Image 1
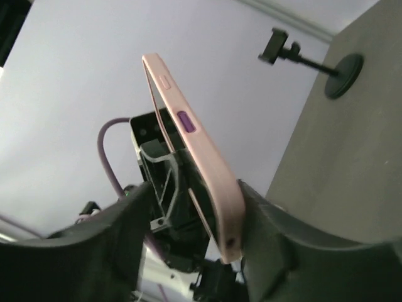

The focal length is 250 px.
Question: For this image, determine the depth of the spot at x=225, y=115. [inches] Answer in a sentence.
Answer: In this image, the depth of the spot at x=225, y=115 is roughly 31.4 in.

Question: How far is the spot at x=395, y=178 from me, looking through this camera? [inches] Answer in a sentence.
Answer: The distance between the lens and the spot at x=395, y=178 is 12.8 in.

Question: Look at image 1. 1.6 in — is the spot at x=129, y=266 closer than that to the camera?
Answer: nope

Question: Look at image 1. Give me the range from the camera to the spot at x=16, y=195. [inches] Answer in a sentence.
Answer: The spot at x=16, y=195 has a depth from the camera of 30.3 in.

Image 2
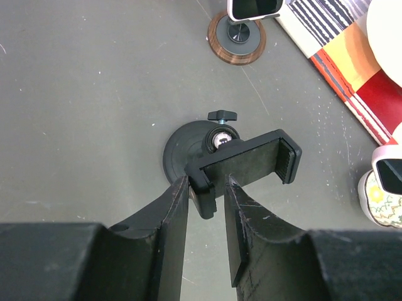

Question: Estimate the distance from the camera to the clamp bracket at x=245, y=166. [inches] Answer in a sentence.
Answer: The clamp bracket at x=245, y=166 appears at a camera distance of 6.2 in.

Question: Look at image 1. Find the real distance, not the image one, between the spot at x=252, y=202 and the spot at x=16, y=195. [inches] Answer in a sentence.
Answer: From the spot at x=252, y=202 to the spot at x=16, y=195 it is 35.6 in.

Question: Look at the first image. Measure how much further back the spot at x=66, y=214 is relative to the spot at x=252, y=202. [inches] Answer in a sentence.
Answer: The spot at x=66, y=214 sits deeper in the scene than the spot at x=252, y=202, by 26.3 in.

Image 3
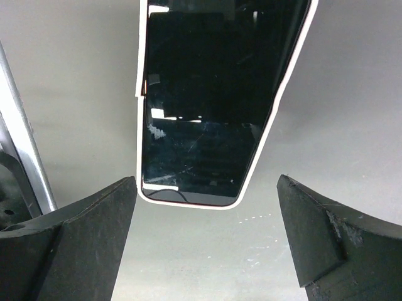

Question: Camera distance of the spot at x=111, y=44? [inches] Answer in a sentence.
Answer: From where the picture was taken, the spot at x=111, y=44 is about 4.8 in away.

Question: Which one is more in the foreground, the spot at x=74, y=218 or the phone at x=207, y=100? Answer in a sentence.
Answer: Out of the spot at x=74, y=218 and the phone at x=207, y=100, closest to the camera is the spot at x=74, y=218.

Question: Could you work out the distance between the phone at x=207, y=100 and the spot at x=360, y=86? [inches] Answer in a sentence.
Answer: The distance of the phone at x=207, y=100 from the spot at x=360, y=86 is about 3.5 in.

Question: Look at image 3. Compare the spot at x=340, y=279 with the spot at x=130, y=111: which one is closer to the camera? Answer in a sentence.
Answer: Comparing the spot at x=340, y=279 and the spot at x=130, y=111, the smaller distance from the camera belongs to the spot at x=340, y=279.

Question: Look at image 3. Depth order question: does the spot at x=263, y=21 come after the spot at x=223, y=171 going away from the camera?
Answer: nope

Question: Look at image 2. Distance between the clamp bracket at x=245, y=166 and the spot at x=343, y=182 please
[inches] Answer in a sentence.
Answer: Taking depth into account, the clamp bracket at x=245, y=166 and the spot at x=343, y=182 are 11.8 in apart.

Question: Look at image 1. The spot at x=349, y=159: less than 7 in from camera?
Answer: nope

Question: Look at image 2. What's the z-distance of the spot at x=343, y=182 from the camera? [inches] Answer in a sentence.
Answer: From the lens, the spot at x=343, y=182 is about 15.1 in away.

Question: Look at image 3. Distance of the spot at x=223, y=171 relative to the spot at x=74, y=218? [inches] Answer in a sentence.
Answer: The spot at x=223, y=171 lies at a distance from the spot at x=74, y=218 of about 3.9 in.

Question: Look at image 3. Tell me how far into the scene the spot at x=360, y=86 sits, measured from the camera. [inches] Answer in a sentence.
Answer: The spot at x=360, y=86 is at a depth of 5.5 in.

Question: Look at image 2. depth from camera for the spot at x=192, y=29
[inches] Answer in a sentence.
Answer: From the lens, the spot at x=192, y=29 is about 14.9 in away.

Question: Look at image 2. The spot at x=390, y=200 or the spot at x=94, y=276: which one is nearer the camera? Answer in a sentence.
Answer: The spot at x=390, y=200 and the spot at x=94, y=276 differ in depth, and the closer of them is the spot at x=94, y=276.

